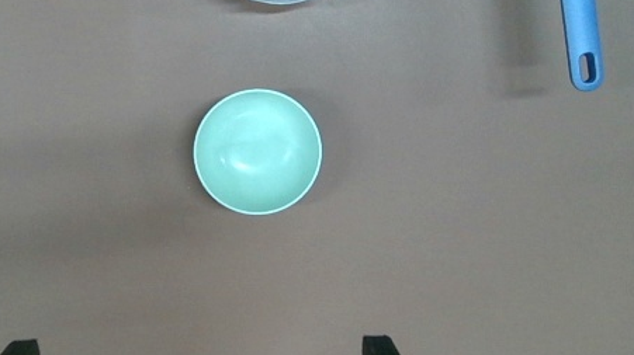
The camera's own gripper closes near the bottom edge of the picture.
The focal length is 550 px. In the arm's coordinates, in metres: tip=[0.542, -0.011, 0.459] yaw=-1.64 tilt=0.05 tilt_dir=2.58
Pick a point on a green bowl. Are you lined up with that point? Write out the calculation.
Green bowl: pixel (257, 143)
Spot straight below the gripper: (233, 140)
Error right in the picture ~ 0.027 m
Error up in the picture ~ -0.004 m
Picture right, in the arm's axes = (cos(yaw), sin(yaw)) = (cos(-1.64), sin(-1.64)) = (-0.069, -0.998)
Picture up, in the arm's axes = (-sin(yaw), cos(yaw)) = (0.998, -0.069)
Move = error right * picture right + error up * picture up = 0.027 * (-0.069, -0.998) + (-0.004) * (0.998, -0.069) = (-0.006, -0.027) m
Goal = tip + move = (0.542, -0.011) + (-0.006, -0.027) = (0.536, -0.038) m
Distance to move = sqrt((-0.006)**2 + (-0.027)**2) = 0.028 m
Lined up (within 0.02 m)? 0.028 >= 0.02, so no
